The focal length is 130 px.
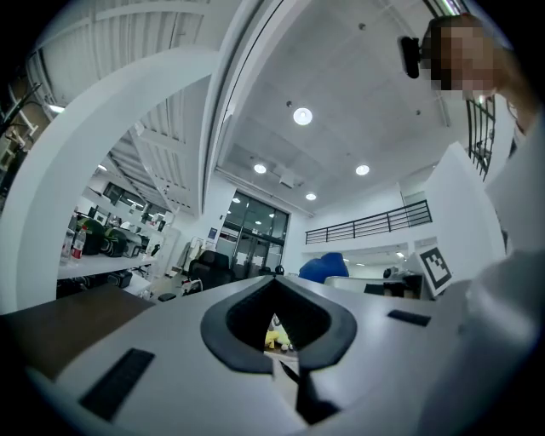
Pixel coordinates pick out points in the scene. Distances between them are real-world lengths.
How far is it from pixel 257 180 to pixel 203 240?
3.900 m

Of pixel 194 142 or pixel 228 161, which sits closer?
pixel 194 142

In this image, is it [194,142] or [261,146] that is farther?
[261,146]

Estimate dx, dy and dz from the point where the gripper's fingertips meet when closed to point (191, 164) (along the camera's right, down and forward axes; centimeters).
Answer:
(-140.9, -89.2, 180.8)

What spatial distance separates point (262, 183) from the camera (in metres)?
6.653

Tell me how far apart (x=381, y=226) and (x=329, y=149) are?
3.676 m

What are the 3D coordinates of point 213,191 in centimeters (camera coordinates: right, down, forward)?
(-273.6, -102.5, 558.0)

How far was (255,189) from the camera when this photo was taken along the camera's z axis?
257.44 inches

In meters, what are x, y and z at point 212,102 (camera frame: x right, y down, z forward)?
(-0.675, -1.250, 1.094)

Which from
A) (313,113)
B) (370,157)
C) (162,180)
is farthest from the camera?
(370,157)

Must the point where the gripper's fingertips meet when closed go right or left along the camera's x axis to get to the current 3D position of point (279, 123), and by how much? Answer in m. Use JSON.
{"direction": "right", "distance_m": 0.269}

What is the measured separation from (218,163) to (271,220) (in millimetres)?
3992

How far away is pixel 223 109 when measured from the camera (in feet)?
4.266

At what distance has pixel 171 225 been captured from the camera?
1895 millimetres

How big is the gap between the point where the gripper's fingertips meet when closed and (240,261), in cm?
608.0

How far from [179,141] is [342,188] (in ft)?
22.738

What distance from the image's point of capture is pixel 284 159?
5.658 meters

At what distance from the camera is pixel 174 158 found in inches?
86.41

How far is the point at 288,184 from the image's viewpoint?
18.426 ft

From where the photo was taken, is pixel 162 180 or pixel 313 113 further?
pixel 313 113

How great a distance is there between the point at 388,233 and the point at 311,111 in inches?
201.00

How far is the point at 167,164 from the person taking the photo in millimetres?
2384

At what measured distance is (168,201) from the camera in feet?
4.720

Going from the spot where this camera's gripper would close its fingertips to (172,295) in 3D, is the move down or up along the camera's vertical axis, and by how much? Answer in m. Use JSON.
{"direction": "down", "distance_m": 0.683}

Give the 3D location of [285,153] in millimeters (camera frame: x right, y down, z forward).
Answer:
(591, -2658, 5382)

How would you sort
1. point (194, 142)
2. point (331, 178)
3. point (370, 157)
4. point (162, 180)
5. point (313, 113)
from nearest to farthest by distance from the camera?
1. point (194, 142)
2. point (162, 180)
3. point (313, 113)
4. point (370, 157)
5. point (331, 178)

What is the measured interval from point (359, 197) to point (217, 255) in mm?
6419
